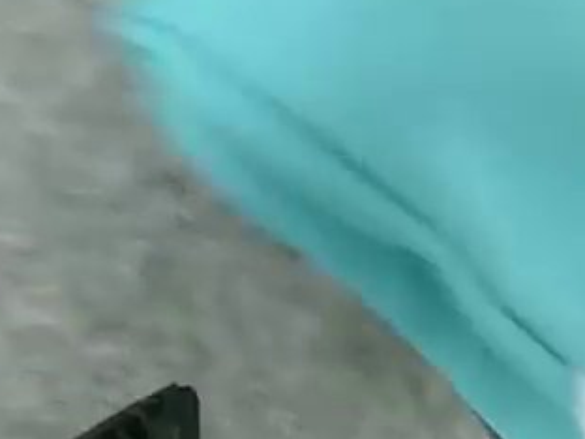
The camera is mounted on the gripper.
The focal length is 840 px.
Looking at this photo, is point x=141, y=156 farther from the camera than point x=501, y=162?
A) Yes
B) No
A
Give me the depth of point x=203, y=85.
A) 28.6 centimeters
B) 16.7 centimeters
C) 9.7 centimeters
C
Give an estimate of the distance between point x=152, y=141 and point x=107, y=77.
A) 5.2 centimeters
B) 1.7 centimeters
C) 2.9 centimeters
B
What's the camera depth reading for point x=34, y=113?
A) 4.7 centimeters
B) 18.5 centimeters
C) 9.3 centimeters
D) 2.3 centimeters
B
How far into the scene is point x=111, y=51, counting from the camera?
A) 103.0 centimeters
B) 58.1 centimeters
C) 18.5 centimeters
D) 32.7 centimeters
C
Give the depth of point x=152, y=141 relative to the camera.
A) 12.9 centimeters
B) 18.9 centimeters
B
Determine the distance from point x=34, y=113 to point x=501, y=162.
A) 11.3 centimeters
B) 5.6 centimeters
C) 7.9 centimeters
A
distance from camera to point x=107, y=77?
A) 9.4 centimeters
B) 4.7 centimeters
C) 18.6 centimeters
C
